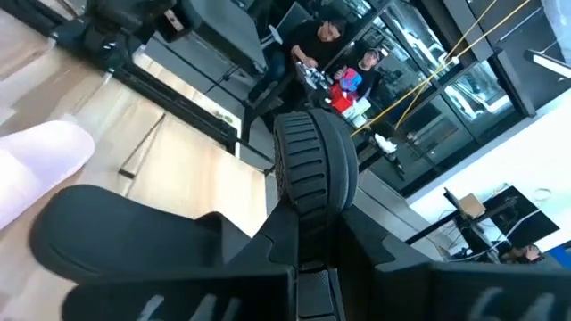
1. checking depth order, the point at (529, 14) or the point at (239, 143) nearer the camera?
point at (239, 143)
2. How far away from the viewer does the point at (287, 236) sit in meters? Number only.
0.07
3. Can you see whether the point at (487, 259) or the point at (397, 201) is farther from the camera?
point at (397, 201)
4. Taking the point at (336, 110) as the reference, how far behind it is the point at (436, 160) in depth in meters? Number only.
2.94
